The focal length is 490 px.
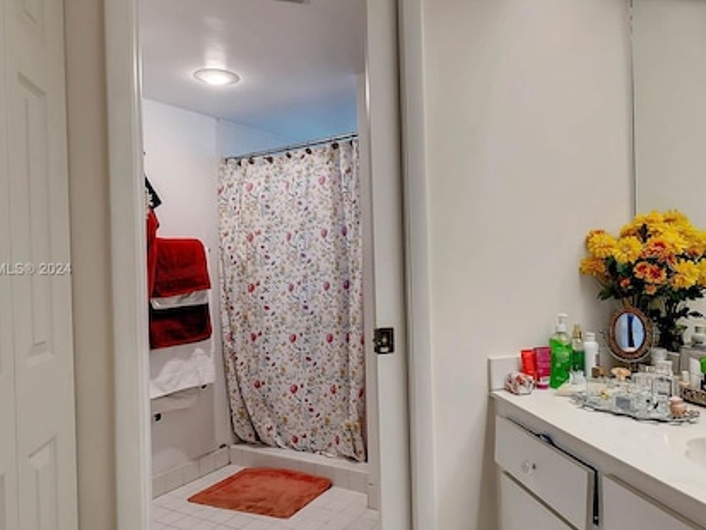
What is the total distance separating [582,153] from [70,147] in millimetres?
1497

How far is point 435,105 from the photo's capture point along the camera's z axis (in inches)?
58.0

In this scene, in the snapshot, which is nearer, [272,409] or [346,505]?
[346,505]

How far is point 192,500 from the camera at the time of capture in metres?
2.61

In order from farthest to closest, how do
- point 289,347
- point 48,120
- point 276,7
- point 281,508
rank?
point 289,347 > point 281,508 > point 276,7 > point 48,120

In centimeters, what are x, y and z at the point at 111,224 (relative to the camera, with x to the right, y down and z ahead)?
(-61, -10, 132)

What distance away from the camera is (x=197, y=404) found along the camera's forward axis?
2952 mm

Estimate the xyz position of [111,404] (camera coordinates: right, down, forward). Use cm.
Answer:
(-62, 37, 134)

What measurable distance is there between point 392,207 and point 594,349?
0.76 metres

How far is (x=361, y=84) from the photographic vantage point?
8.28 ft

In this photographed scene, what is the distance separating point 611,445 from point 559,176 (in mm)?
876

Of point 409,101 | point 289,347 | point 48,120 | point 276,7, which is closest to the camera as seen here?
point 48,120

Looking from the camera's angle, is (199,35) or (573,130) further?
(199,35)

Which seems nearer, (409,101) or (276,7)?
(409,101)

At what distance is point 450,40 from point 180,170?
6.46ft

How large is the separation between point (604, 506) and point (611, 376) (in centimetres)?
56

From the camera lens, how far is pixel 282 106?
9.65 ft

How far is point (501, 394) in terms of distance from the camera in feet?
4.73

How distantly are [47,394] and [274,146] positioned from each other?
2644mm

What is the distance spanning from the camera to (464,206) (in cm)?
149

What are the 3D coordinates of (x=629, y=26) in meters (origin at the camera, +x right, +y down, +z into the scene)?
(0.95, -0.81, 1.58)

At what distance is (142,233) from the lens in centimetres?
137

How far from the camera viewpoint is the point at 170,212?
9.61ft
